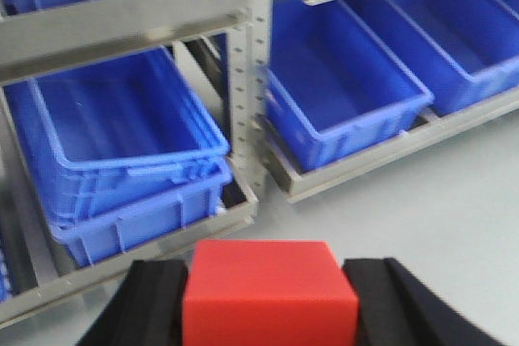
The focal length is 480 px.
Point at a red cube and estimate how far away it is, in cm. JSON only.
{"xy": [269, 306], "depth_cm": 9.6}
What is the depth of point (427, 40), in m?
1.325
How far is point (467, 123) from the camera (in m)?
1.395
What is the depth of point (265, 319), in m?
0.098
